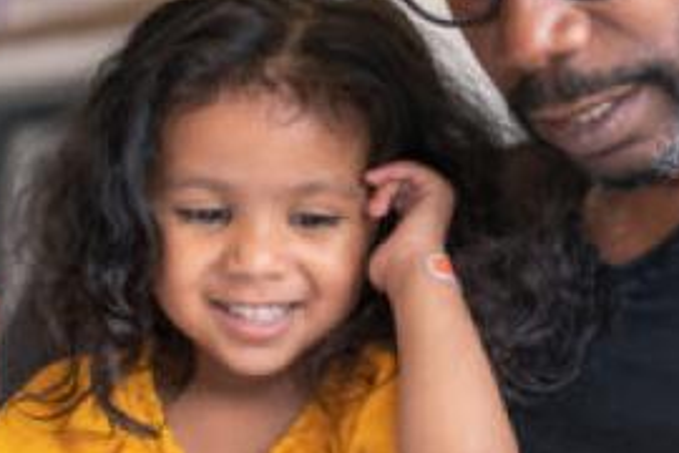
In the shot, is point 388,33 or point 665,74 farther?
point 388,33

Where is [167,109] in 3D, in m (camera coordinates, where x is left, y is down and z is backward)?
(0.12, -0.08, -1.41)

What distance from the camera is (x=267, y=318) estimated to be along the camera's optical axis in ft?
4.49

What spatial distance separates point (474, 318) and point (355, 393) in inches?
4.7

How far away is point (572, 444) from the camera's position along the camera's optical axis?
47.7 inches

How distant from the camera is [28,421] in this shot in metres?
1.44

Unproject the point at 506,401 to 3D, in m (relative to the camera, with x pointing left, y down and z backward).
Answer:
(-0.11, 0.11, -1.26)

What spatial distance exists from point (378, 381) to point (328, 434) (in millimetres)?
54

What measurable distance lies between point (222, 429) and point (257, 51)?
0.90ft

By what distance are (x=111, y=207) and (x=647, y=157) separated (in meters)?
0.42

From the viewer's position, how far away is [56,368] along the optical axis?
1486 millimetres

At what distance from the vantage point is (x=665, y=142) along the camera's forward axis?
119 cm

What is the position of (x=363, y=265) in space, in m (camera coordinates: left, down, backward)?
(-0.02, 0.03, -1.38)

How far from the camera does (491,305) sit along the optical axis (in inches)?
50.8

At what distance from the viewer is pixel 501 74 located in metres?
1.17

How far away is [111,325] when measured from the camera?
146cm

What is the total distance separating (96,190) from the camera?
1445mm

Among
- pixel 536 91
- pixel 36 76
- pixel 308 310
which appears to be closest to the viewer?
pixel 536 91

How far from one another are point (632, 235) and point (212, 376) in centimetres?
36

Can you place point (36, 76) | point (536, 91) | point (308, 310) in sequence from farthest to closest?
point (36, 76) → point (308, 310) → point (536, 91)

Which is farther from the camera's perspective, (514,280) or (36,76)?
(36,76)

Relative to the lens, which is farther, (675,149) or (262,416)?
(262,416)
